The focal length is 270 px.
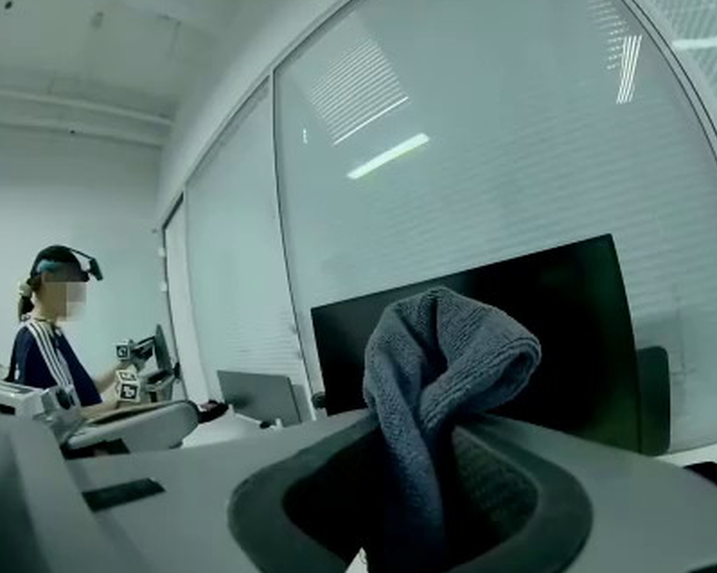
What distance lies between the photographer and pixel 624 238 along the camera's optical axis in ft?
1.210

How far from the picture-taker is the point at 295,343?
3.470ft

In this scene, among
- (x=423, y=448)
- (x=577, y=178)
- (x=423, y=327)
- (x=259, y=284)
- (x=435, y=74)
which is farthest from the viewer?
(x=259, y=284)

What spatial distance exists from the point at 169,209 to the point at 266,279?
6.223 ft

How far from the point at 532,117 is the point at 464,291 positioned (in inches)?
17.49

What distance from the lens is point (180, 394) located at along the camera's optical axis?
2460 millimetres

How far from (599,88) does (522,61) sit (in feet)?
0.657

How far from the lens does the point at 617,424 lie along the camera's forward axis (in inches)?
10.63

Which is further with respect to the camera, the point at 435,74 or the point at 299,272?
the point at 299,272

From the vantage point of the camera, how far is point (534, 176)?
47.9 centimetres

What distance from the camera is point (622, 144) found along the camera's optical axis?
1.125 feet

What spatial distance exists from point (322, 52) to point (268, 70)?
400mm

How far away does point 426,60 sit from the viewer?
621 mm

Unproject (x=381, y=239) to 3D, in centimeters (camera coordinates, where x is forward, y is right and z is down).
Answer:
(76.6, 6.5, -13.4)

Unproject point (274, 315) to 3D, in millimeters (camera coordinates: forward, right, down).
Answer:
(1152, -358, 121)

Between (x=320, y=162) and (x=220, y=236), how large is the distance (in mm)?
893

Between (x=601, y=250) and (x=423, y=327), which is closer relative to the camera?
(x=423, y=327)

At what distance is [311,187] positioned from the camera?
960mm

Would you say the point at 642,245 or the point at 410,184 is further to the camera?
the point at 410,184

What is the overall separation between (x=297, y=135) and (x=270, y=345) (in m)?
0.888

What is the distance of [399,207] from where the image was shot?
719mm

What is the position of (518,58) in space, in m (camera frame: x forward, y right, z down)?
(0.456, 0.364, -0.563)

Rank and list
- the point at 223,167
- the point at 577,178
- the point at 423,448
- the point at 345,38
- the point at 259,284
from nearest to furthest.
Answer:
the point at 423,448
the point at 577,178
the point at 345,38
the point at 259,284
the point at 223,167
